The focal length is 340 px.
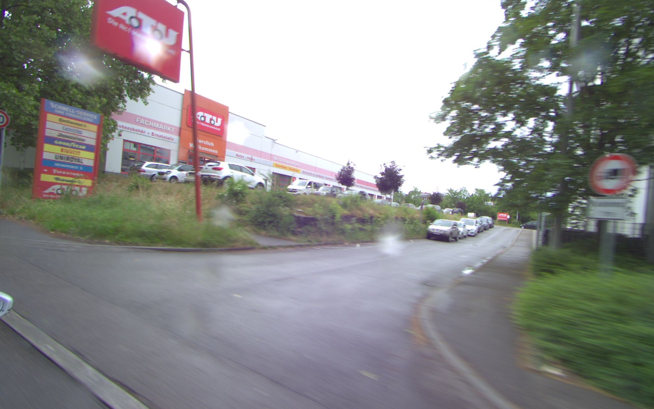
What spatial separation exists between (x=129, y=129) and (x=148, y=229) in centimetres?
2173

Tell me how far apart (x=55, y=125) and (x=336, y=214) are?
451 inches

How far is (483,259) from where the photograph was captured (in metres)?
15.0

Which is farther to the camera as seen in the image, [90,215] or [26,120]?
[26,120]

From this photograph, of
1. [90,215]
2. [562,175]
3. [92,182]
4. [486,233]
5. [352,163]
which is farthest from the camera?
[486,233]

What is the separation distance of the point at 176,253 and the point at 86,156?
838 cm

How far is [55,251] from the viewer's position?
6.60m

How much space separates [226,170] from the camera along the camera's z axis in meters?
19.0

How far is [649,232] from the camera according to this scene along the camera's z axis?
12.9 m

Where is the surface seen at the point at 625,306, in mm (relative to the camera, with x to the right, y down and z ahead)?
(3478, 1047, 3934)

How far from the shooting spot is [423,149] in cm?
1322

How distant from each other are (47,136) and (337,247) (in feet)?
37.0

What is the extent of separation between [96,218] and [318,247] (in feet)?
23.1

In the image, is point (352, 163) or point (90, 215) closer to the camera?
point (90, 215)

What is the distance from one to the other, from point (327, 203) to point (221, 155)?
20.8 metres

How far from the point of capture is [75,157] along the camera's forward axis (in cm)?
1287

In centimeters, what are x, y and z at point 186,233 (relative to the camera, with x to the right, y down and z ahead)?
(-378, 52, 896)

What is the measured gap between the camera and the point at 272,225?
44.7 feet

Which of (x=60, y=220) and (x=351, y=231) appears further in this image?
(x=351, y=231)

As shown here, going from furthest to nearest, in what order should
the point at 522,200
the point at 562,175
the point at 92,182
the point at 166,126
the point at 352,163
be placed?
the point at 352,163
the point at 166,126
the point at 92,182
the point at 522,200
the point at 562,175

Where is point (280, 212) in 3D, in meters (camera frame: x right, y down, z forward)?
(-2.01, -0.04, 14.07)

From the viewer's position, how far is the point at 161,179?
20.4 meters

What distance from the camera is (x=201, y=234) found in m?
9.05
